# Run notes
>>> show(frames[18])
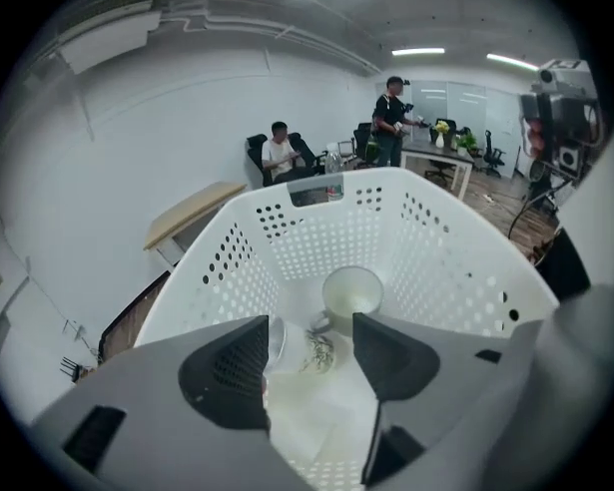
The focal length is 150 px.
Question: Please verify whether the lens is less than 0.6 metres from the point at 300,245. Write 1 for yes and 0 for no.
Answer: 1

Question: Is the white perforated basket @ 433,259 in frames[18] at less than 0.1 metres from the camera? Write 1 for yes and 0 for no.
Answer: 0

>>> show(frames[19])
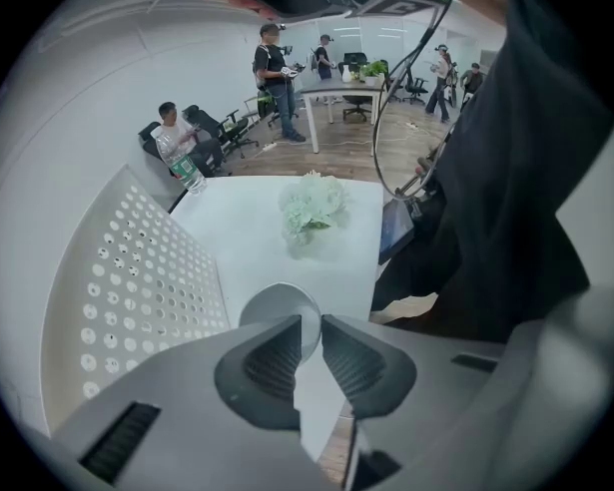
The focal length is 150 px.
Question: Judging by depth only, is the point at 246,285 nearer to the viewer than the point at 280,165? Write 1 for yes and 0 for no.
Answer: 1

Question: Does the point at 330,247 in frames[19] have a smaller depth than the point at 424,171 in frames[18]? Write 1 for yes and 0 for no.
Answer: 1

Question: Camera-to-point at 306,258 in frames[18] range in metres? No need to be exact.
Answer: around 0.28 metres

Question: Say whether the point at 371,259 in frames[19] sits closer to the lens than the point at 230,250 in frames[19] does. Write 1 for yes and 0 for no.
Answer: 1

